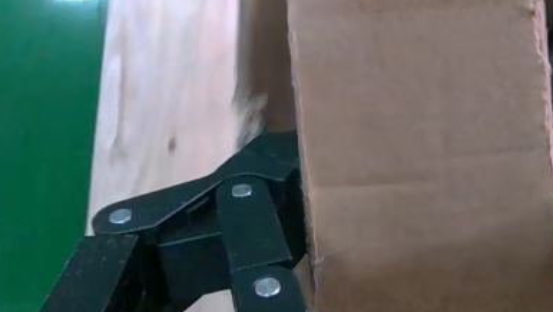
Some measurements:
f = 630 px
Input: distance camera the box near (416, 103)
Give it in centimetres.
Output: 12.0 cm.
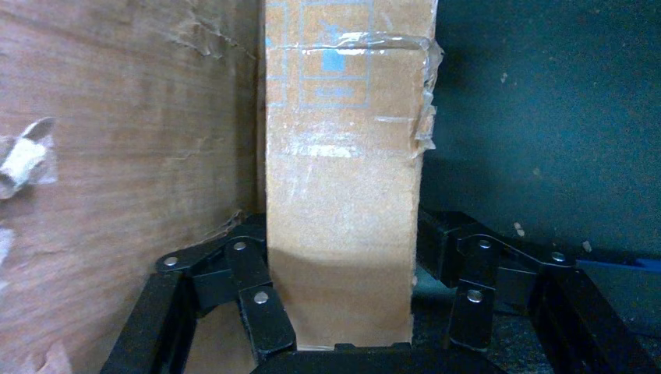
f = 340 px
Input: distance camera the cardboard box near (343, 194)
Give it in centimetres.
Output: 11.8 cm.
